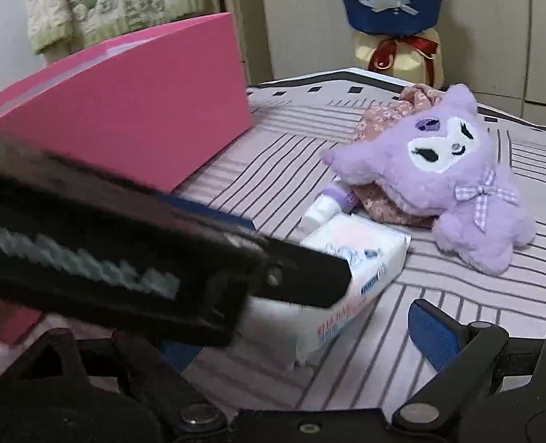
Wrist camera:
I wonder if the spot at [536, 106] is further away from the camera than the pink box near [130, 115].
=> yes
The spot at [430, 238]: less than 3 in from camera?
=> no
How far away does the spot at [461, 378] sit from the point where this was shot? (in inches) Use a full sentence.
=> The estimated depth of the spot at [461, 378] from the camera is 2.5 in.
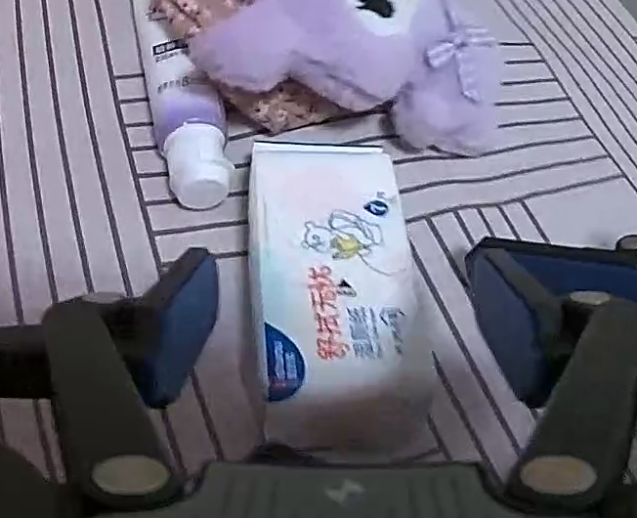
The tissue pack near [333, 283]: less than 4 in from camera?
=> no
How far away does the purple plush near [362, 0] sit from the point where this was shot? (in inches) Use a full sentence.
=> The estimated depth of the purple plush near [362, 0] from the camera is 8.1 in.
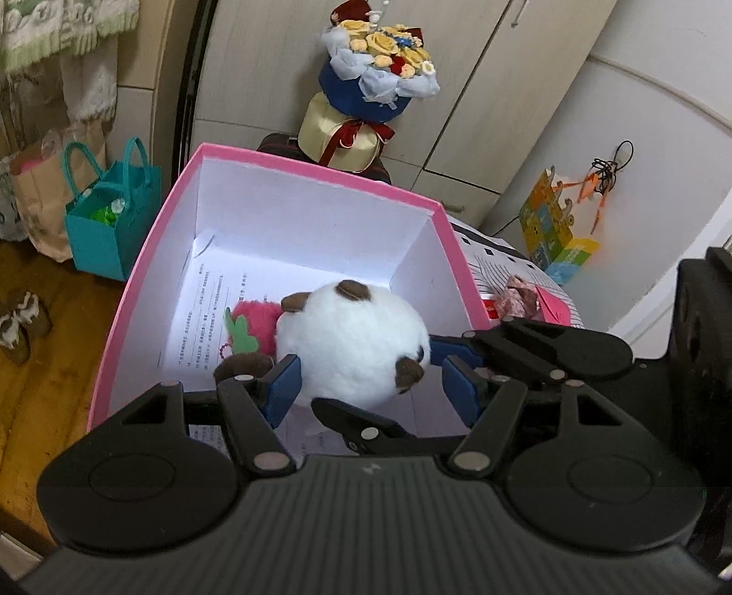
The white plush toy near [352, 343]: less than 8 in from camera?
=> yes
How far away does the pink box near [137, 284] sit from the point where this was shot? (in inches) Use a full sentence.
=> The estimated depth of the pink box near [137, 284] from the camera is 5.5 in.
